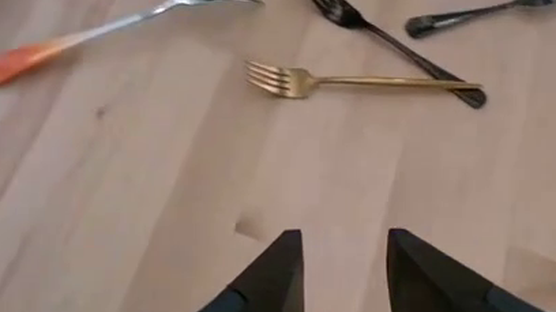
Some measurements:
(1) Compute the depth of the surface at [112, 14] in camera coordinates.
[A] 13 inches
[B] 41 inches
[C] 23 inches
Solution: A
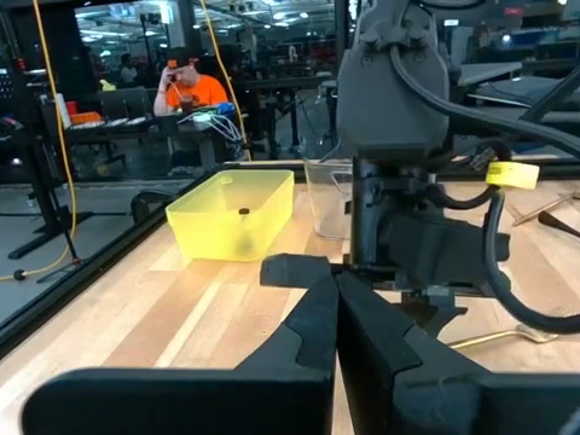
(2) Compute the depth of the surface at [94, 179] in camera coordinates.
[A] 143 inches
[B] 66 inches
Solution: A
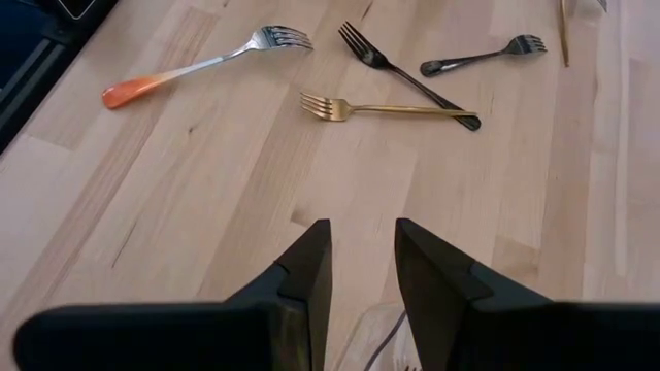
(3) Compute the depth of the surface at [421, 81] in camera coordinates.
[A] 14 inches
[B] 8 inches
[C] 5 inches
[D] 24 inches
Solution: A
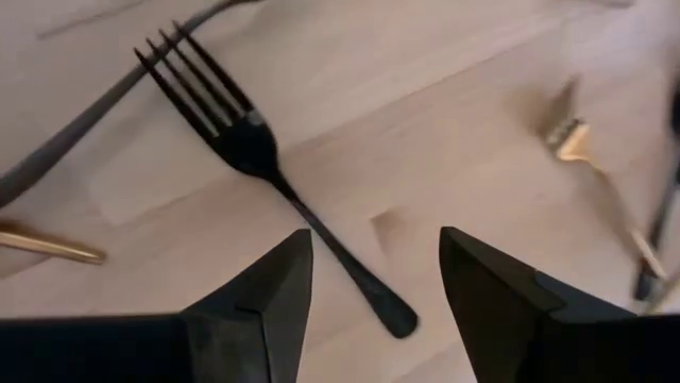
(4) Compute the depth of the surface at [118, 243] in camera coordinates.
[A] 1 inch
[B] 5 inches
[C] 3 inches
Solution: B
